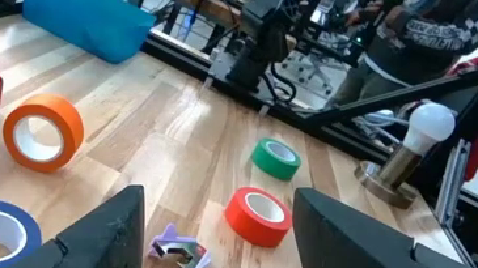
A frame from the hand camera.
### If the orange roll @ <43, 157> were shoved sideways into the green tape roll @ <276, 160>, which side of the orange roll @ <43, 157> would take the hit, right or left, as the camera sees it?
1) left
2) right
2

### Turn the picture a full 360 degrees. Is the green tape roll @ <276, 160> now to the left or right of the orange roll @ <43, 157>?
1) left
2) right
2

